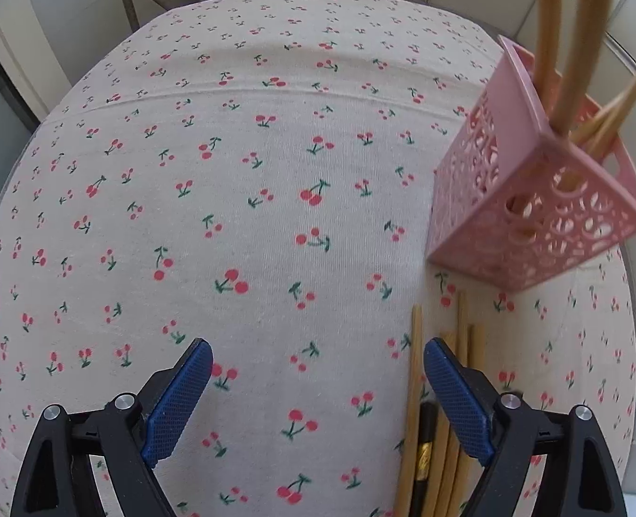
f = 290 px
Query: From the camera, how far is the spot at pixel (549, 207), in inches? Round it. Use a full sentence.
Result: The range from the camera to the spot at pixel (549, 207) is 3 inches.
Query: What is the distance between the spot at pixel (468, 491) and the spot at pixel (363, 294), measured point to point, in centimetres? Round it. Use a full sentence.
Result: The actual distance between the spot at pixel (468, 491) and the spot at pixel (363, 294) is close to 13 centimetres.
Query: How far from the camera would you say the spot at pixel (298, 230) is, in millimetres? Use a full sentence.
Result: Measured from the camera, the spot at pixel (298, 230) is 151 millimetres away.
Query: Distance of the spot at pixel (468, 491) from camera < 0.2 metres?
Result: yes
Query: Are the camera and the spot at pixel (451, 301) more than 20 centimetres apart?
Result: no
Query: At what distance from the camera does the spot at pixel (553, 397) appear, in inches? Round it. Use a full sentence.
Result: The camera is separated from the spot at pixel (553, 397) by 5 inches.
